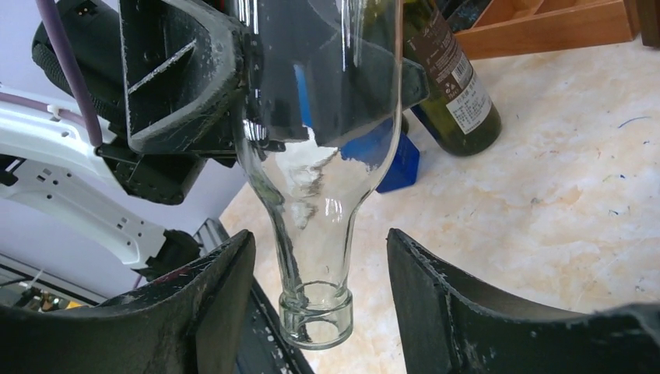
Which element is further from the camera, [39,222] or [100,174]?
[39,222]

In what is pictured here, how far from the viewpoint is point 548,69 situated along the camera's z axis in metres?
0.388

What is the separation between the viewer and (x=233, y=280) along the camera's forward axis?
0.361 feet

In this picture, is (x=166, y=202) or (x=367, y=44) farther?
(x=166, y=202)

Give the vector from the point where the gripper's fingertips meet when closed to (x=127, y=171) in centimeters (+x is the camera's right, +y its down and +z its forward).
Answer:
(-16.7, -3.5, 13.2)

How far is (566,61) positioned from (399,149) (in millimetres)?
209

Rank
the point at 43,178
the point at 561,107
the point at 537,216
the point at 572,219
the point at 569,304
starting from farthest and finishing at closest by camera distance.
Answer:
1. the point at 43,178
2. the point at 561,107
3. the point at 537,216
4. the point at 572,219
5. the point at 569,304

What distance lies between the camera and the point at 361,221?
456 millimetres

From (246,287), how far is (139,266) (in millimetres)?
437

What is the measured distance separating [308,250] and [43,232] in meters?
0.844

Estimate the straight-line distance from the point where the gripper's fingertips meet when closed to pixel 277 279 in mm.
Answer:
387

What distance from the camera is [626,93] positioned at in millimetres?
306

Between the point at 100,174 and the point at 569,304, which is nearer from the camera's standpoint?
the point at 569,304

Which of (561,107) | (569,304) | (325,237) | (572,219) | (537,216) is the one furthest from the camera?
(561,107)

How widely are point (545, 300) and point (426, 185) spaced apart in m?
0.187

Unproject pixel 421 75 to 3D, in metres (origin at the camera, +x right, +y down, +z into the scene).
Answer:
(0.033, -0.041, 0.121)

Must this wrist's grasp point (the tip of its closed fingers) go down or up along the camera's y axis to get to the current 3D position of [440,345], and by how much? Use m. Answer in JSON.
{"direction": "down", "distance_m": 0.018}

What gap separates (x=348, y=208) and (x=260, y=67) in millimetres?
53

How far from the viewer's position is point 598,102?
0.319 meters

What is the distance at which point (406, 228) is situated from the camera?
1.292 ft

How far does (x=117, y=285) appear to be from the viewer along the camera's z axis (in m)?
0.803

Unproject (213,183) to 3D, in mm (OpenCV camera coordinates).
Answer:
(-297, -15, 857)

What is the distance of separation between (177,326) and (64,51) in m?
0.195

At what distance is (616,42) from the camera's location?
0.344 m

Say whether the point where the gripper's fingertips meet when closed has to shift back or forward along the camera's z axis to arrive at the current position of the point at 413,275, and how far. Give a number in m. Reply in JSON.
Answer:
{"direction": "back", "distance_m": 0.046}

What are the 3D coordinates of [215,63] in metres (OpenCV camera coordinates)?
(-0.033, -0.036, 0.095)

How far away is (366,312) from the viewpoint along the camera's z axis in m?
0.363
